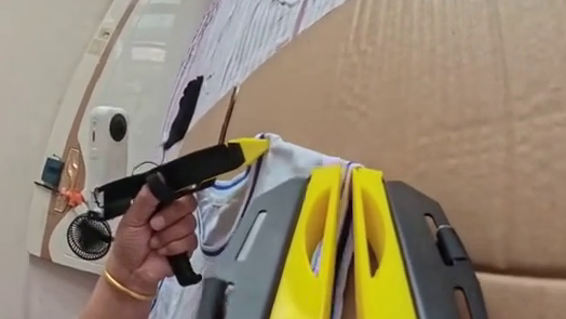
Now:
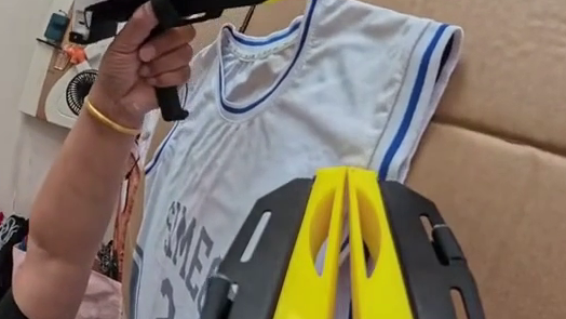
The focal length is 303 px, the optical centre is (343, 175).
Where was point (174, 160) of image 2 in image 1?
[172, 301]
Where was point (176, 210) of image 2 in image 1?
out of view
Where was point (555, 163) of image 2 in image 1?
hidden
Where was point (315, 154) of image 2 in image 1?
hidden
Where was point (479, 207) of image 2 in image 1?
out of view
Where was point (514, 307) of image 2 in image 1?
out of view
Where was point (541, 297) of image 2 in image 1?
out of view
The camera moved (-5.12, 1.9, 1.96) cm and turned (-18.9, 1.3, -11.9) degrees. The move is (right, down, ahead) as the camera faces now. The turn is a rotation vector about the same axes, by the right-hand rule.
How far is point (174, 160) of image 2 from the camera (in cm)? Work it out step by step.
Match in image 1: (172, 301)
Lens distortion: too large to triangulate
Estimated depth: about 49.4 cm
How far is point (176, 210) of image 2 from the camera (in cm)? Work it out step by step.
Match in image 1: out of view, so can't triangulate
Estimated depth: about 43.9 cm
